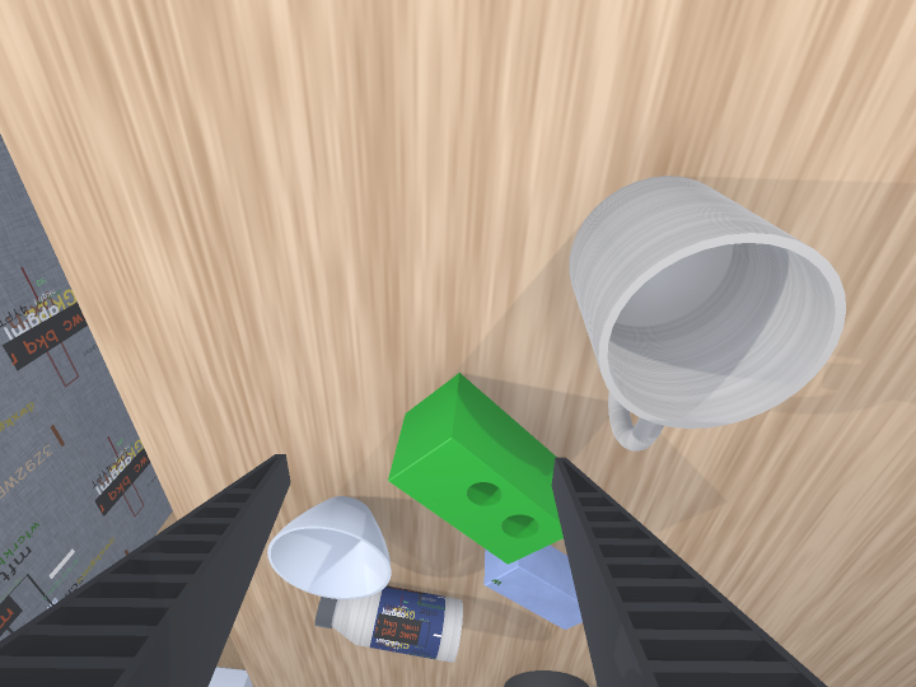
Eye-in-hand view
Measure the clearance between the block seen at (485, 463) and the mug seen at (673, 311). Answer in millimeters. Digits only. 56
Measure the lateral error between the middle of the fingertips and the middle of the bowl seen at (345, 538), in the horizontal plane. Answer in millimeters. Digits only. 193
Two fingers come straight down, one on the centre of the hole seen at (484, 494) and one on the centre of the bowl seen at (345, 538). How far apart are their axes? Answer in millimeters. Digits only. 140
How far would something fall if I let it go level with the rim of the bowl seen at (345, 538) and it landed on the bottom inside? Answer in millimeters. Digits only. 40
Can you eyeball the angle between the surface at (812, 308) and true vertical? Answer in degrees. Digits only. 0
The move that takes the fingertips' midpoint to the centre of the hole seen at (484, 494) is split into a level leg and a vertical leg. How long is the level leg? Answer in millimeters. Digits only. 82
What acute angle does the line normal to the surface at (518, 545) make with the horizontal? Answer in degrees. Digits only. 90
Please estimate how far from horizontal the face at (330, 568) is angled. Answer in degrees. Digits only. 61
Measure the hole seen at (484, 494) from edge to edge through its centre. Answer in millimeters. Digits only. 19
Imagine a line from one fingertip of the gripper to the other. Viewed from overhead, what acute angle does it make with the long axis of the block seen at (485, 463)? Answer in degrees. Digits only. 44
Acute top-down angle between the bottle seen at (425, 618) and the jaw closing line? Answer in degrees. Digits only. 11
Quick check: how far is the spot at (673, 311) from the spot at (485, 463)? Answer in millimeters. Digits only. 122
